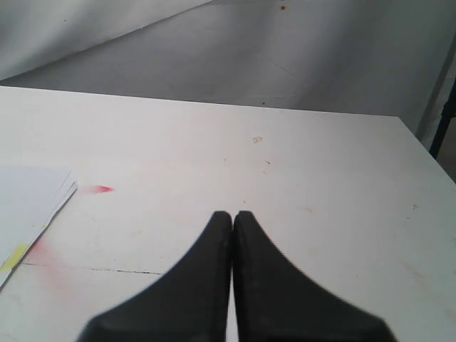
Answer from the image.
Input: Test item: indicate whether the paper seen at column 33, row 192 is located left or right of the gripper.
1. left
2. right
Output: 1.
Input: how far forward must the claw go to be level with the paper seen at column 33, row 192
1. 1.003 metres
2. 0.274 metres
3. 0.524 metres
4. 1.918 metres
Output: 2.
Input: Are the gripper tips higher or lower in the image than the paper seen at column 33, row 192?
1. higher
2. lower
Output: 2.
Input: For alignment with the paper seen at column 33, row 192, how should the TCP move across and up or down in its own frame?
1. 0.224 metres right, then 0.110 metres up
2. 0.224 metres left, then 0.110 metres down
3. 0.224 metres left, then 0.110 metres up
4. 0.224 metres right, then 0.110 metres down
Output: 2.
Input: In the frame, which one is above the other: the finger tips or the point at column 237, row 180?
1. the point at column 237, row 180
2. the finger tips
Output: 1.
